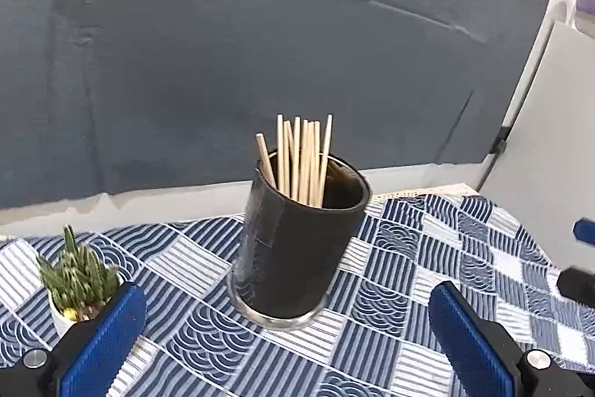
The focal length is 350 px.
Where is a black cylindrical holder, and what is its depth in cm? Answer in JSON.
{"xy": [291, 248], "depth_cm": 29.9}
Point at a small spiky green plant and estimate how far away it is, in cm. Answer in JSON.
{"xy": [79, 282], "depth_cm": 22.7}
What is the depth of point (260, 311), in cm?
35.5
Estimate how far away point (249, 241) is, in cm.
32.8
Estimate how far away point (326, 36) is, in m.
0.450
